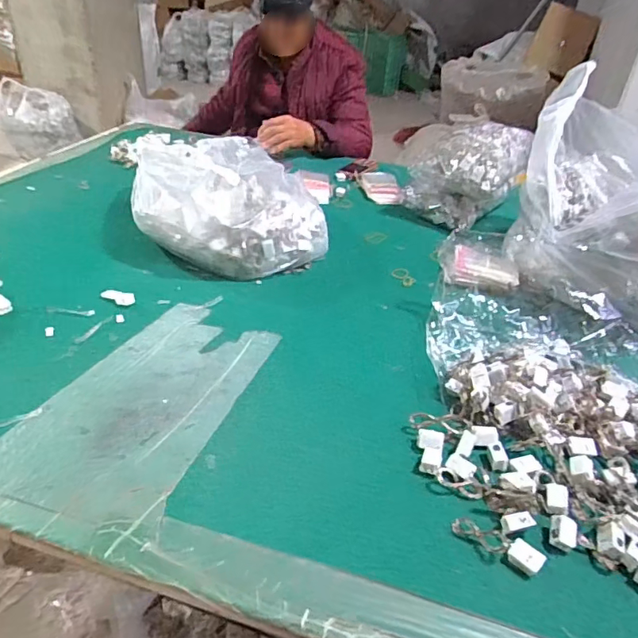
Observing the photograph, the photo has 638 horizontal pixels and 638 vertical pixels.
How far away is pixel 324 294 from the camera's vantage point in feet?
2.730

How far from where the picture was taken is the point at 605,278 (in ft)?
2.363

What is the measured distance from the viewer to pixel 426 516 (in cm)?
49.4

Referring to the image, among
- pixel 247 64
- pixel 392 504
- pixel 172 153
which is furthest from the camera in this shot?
pixel 247 64

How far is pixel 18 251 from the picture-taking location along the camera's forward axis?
85.6 centimetres

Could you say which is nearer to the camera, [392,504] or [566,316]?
[392,504]

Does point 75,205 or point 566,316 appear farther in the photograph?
point 75,205

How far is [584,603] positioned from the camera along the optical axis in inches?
16.96

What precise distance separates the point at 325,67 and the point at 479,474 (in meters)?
1.378

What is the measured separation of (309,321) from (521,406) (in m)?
0.322

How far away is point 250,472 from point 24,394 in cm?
28.7

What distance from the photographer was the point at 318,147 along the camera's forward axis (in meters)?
1.395

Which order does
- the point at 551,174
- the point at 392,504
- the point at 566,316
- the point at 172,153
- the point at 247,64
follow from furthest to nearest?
1. the point at 247,64
2. the point at 172,153
3. the point at 551,174
4. the point at 566,316
5. the point at 392,504

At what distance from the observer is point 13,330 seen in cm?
69.0

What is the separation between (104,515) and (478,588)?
0.340 meters

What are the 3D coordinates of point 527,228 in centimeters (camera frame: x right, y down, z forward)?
(36.0, -15.7, 88.7)

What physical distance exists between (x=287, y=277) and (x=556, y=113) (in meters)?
0.497

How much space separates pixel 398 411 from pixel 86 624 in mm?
740

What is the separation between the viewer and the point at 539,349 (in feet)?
2.282

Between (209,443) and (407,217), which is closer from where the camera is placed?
(209,443)

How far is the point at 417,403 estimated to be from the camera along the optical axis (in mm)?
631

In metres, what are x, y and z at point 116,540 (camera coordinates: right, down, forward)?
(-0.179, 0.196, 0.453)

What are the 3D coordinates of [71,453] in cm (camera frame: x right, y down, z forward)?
(-25.6, 13.9, 53.0)
